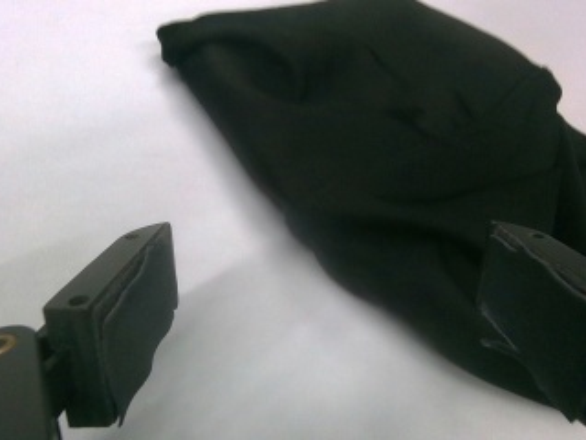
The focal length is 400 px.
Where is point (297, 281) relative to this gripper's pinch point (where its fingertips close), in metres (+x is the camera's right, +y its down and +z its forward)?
(-0.007, 0.014, 0.025)

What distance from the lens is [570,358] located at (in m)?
0.071

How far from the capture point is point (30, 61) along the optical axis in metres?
0.150

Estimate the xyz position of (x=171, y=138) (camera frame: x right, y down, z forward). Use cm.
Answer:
(-4.7, -3.1, 15.3)

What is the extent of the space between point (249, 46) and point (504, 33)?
0.209m

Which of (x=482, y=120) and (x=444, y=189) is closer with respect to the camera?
(x=444, y=189)

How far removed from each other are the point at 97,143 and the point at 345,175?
3.75 inches

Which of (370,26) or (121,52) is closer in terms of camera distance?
(121,52)

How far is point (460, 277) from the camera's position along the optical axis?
155mm

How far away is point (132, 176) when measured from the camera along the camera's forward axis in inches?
5.49

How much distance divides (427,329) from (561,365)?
6.3 cm

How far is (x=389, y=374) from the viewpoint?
132mm

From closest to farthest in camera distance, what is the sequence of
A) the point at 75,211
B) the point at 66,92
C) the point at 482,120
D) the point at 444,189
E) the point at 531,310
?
the point at 531,310 → the point at 75,211 → the point at 66,92 → the point at 444,189 → the point at 482,120

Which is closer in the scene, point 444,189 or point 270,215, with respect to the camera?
point 270,215

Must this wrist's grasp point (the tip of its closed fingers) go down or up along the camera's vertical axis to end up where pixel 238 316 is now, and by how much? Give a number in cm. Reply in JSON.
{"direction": "down", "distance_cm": 2.3}

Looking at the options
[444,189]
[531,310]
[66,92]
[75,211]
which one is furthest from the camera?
[444,189]

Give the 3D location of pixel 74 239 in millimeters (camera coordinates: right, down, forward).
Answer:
(-68, 6, 122)

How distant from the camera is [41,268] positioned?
0.115 m

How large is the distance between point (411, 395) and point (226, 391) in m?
0.061

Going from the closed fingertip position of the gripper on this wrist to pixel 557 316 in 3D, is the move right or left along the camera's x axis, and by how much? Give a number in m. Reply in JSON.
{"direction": "right", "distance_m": 0.041}

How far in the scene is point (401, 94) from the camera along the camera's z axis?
0.207 m

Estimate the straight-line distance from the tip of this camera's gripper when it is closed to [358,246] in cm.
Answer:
3.4

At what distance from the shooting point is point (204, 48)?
0.556 ft

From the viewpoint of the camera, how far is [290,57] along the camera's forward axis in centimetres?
18.0

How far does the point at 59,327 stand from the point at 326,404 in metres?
0.086

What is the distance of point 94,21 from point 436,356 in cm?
19.4

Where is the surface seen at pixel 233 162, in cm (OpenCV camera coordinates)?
(-2.3, -2.3, 15.5)
